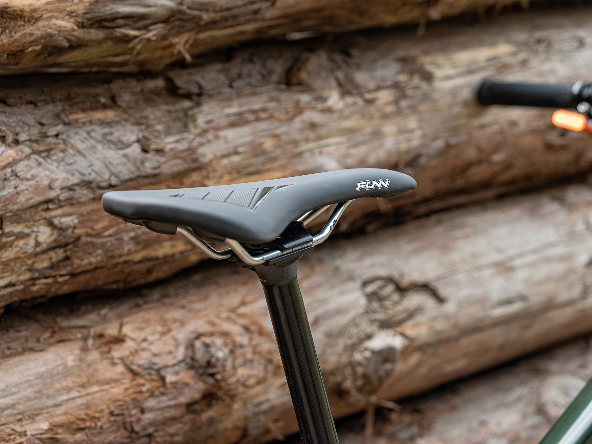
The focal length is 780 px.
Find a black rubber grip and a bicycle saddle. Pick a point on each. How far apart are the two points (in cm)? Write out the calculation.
Black rubber grip: pixel (528, 94), depth ≈ 106.6 cm
Bicycle saddle: pixel (251, 203), depth ≈ 57.3 cm
Difference across the image ≈ 38.7 cm
Depth difference = 106.6 - 57.3 = 49.3 cm
Distance = √(difference across the image² + depth difference²) = √(38.7² + 49.3²) = 62.7 cm
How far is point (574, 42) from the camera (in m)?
1.217
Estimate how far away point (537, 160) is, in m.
1.214
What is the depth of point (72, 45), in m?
0.836
